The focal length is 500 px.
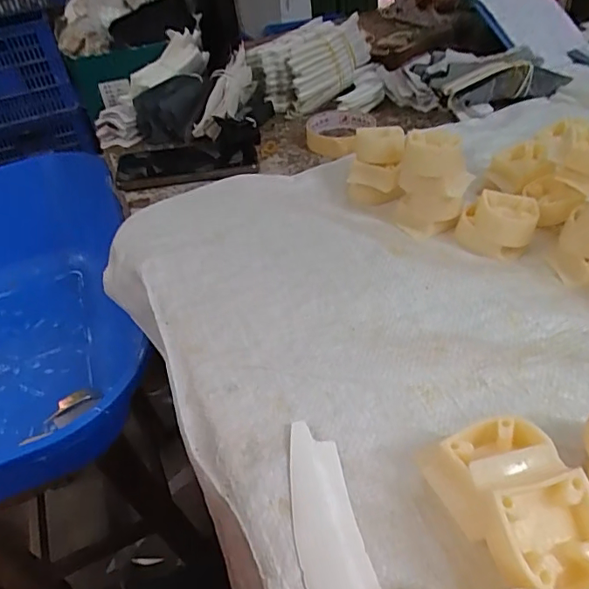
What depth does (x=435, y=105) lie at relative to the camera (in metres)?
0.701

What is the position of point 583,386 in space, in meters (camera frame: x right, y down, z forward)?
(0.187, 0.060, 0.323)

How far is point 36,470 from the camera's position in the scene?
1.804ft

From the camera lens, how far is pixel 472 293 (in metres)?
0.387

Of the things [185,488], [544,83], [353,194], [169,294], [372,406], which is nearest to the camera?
[372,406]

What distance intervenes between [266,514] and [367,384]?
108 mm

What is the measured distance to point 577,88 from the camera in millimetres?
651

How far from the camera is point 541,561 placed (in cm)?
20.9

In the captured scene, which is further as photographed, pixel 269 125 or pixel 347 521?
pixel 269 125

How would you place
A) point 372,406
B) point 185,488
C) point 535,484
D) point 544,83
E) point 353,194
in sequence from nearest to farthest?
point 535,484 → point 372,406 → point 353,194 → point 544,83 → point 185,488

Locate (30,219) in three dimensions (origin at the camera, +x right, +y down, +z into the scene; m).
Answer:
(-0.455, -0.129, 0.857)

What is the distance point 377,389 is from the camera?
0.335 m

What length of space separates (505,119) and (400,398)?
0.448 m

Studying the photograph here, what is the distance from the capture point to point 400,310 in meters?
0.389

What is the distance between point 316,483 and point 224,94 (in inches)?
21.58

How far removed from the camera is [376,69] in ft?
2.665

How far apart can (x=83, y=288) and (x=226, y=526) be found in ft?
2.085

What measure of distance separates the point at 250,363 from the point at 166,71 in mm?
465

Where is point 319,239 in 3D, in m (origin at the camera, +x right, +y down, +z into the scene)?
(0.023, -0.050, 0.459)

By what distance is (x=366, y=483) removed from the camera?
0.946ft

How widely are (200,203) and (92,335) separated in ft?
1.167

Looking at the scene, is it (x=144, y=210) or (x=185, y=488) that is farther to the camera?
(x=185, y=488)

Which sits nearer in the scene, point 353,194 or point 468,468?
point 468,468
